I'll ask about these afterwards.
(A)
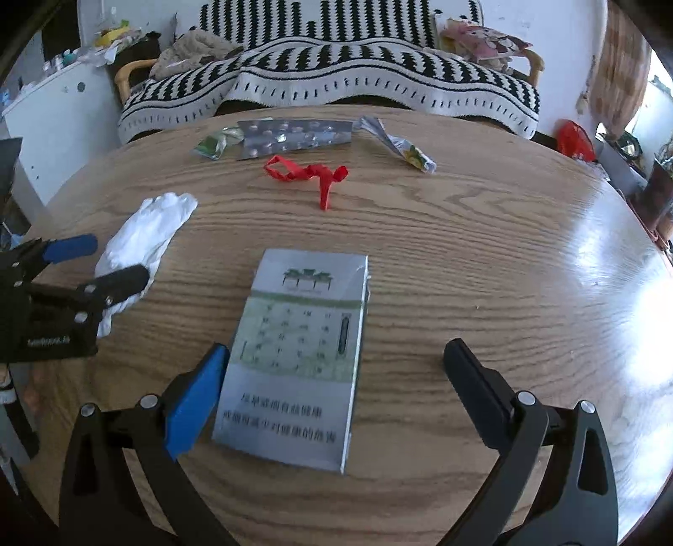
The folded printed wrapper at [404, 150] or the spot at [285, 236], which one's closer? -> spot at [285, 236]
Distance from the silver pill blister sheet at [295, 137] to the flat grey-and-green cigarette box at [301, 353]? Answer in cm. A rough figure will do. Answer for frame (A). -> 20
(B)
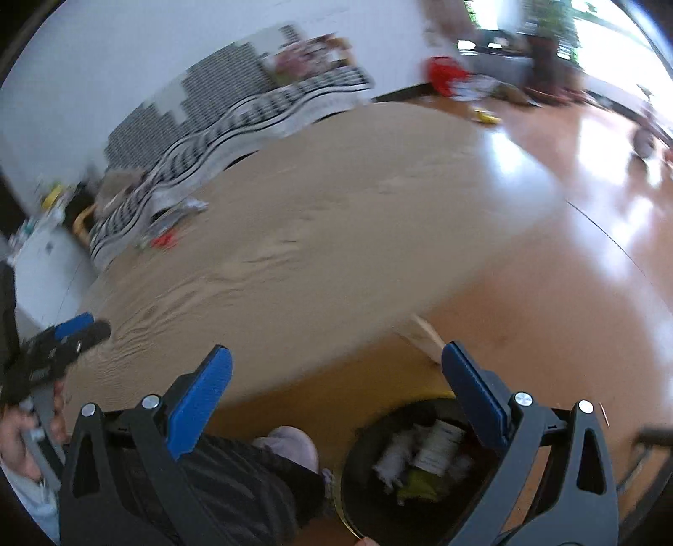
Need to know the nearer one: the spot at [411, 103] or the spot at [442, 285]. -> spot at [442, 285]
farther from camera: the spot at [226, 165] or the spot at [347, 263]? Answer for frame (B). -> spot at [226, 165]
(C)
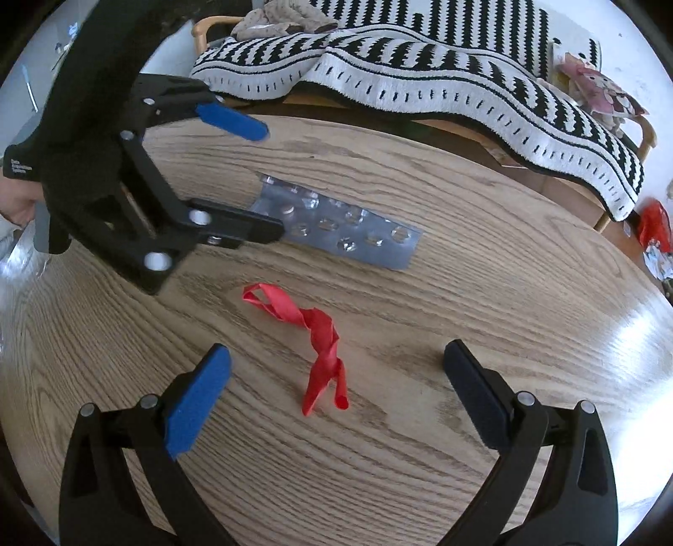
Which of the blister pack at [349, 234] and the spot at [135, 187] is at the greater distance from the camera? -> blister pack at [349, 234]
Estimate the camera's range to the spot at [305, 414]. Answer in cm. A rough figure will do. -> 10
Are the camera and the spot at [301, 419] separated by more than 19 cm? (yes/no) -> No
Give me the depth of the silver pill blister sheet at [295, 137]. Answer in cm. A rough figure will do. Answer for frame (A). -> 21
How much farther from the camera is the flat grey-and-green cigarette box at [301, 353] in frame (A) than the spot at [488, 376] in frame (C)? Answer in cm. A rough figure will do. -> 2
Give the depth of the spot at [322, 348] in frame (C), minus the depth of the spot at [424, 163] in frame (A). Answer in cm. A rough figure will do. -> -9
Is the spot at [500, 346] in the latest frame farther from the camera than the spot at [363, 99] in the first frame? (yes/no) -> No
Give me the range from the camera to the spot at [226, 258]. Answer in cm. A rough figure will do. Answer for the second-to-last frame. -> 31
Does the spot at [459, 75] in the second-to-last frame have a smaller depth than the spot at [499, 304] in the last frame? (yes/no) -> No
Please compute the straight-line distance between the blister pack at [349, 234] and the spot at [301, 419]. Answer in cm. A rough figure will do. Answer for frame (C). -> 10
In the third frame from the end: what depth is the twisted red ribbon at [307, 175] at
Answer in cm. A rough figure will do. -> 19
